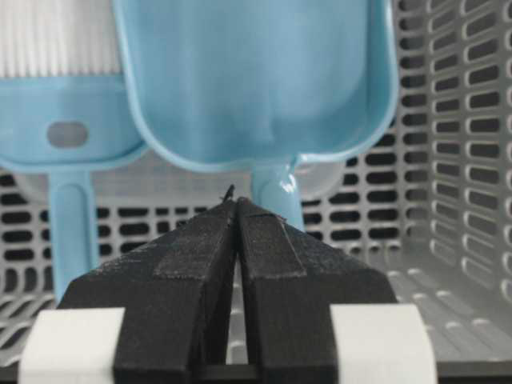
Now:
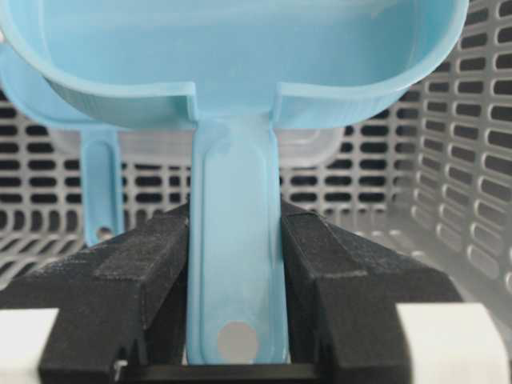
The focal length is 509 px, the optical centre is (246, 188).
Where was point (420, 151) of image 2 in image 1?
[433, 178]
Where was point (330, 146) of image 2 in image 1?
[330, 178]
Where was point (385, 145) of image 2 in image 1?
[393, 174]
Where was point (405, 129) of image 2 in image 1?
[414, 155]
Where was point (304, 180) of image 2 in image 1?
[308, 218]
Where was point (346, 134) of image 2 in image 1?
[349, 164]
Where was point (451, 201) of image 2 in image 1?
[476, 230]
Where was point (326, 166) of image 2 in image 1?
[329, 200]
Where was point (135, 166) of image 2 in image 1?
[119, 213]
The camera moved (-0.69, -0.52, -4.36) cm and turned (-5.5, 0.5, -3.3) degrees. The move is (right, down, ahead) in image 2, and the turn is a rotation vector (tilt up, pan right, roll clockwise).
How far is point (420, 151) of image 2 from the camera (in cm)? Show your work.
Match in image 1: (433, 178)
Lens distortion: small
Without the rotation = (433, 178) rotated by (5.5, -0.5, 3.3) degrees = (431, 140)
Disparity in x = 431 - 420 = 11 px
Pixels from centre = 431 - 246 = 185 px
Depth = (focal length × move right - pixels from centre × move ahead) / disparity = (509 × (-0.69) - 185 × (-4.36)) / 11 = (-351.21 - (-806.6)) / 11 = 455.39 / 11 = 41.4 cm
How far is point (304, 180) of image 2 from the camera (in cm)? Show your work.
Match in image 1: (308, 218)
Lens distortion: small
Without the rotation = (308, 218) rotated by (5.5, -0.5, 3.3) degrees = (303, 173)
Disparity in y = 173 - 180 = -7 px, too small to triangulate
Depth ≈ 44.0 cm
